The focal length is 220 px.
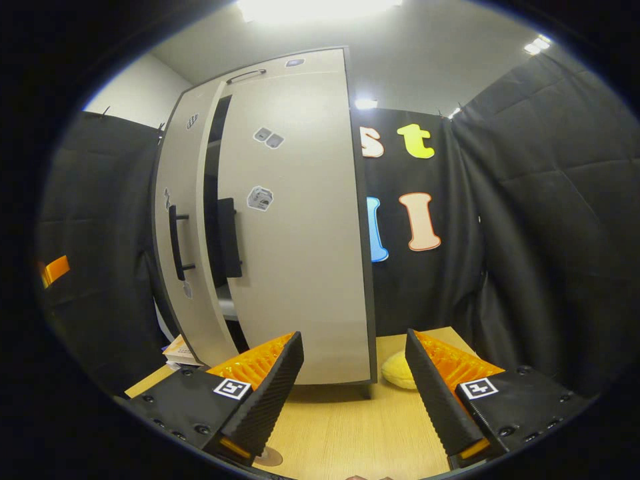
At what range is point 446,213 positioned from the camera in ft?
2.973

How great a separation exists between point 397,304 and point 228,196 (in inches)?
31.96

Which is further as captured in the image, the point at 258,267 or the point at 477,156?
the point at 477,156

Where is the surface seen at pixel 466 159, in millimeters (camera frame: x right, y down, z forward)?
(796, -535, 897)

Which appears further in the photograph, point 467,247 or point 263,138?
point 467,247

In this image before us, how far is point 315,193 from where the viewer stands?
31.2 centimetres

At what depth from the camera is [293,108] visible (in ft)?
0.970

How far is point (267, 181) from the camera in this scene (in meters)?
0.308

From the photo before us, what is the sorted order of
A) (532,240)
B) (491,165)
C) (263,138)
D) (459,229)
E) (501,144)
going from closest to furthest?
(263,138), (532,240), (501,144), (491,165), (459,229)

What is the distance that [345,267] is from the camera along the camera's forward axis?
1.064 ft

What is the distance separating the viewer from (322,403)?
0.427 metres

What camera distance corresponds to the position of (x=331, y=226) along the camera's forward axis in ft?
1.043

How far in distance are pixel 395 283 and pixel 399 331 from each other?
27.1 centimetres

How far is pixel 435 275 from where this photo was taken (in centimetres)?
85.3

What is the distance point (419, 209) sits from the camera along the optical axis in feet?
2.937

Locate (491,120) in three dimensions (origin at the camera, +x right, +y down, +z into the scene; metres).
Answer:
(0.762, -0.664, 0.586)

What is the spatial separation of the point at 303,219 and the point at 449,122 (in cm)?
140.7

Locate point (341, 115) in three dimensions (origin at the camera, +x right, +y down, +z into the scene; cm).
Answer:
(2.5, -23.7, 29.8)

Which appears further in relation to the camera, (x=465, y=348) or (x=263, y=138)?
(x=465, y=348)

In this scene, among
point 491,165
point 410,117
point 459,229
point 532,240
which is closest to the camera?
point 532,240

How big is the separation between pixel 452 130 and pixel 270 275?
56.09 inches

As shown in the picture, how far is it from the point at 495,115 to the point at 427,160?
499 millimetres

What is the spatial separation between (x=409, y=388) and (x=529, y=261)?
0.657 m
